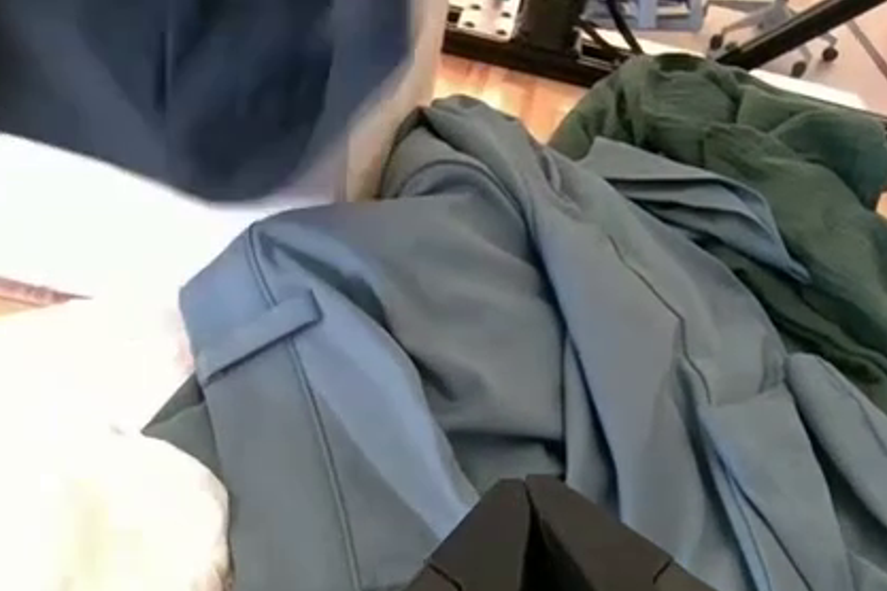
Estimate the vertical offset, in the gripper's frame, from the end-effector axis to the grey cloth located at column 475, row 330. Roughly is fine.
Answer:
The gripper should go 2 cm down.
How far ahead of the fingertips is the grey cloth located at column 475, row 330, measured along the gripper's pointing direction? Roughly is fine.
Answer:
19 cm or so.
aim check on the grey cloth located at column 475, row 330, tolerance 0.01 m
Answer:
no
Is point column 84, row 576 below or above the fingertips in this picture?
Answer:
Point column 84, row 576 appears below the fingertips in the picture.
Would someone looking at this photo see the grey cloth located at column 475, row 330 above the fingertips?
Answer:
Yes.
